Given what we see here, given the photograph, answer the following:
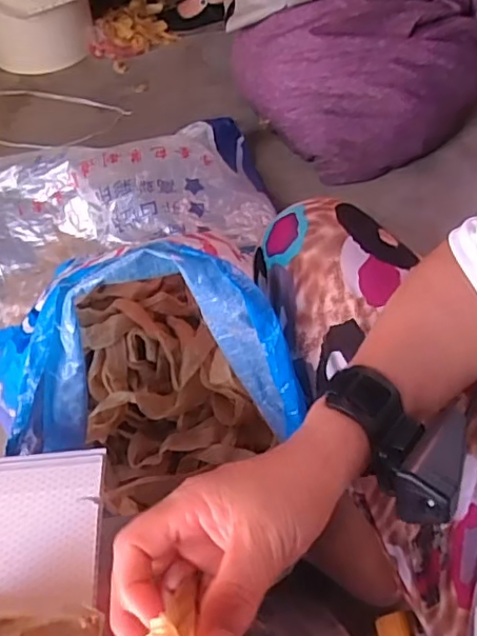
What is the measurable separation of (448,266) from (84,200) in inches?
27.12

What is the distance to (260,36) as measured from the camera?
43.87 inches

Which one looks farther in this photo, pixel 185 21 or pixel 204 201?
pixel 185 21

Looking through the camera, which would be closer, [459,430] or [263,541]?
[263,541]

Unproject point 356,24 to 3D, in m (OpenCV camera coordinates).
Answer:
(0.209, -0.520, 1.045)

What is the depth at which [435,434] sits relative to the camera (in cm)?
33.9

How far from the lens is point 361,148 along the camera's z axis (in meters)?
1.065

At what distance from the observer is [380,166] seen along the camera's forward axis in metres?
1.085

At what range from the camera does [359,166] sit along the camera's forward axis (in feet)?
3.526

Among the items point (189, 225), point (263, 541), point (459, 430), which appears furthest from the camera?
point (189, 225)

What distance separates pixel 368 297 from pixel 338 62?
0.763 metres

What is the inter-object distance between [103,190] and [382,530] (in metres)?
0.664

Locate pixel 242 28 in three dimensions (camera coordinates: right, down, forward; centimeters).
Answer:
(0.8, -55.2, 113.1)

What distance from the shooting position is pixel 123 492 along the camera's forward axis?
0.679 m

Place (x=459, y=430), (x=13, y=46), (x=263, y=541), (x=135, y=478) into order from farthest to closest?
(x=13, y=46), (x=135, y=478), (x=459, y=430), (x=263, y=541)

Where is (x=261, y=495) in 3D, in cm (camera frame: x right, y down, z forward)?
(1.1, 8.5, 29.1)

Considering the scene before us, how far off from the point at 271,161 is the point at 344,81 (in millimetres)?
199

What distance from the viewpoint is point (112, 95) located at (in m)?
1.306

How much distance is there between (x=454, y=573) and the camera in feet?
1.412

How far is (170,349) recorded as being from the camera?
709mm

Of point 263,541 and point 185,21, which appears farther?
point 185,21

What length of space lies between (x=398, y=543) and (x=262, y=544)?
214mm

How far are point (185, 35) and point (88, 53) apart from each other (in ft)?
0.782
